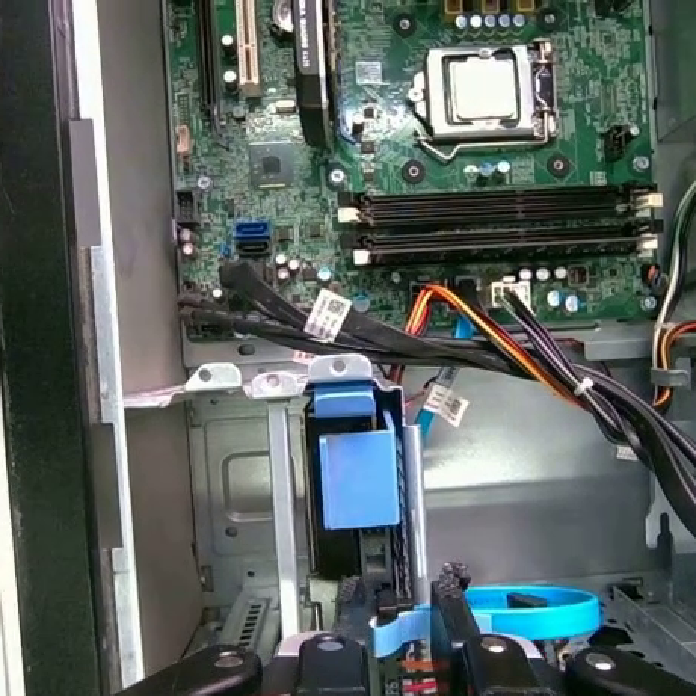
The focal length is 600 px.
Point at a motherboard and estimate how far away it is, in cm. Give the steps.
Location: (373, 150)
Edge pixels: (174, 162), (651, 162)
Size in pixels = 651 − 174 = 477 px
Physical size ≈ 24.2 cm
Depth = focal length × physical size ÷ size in pixels = 600 × 24.2 ÷ 477 = 30.4 cm
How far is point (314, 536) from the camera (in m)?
0.165
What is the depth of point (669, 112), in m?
0.306
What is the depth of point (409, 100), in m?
0.300
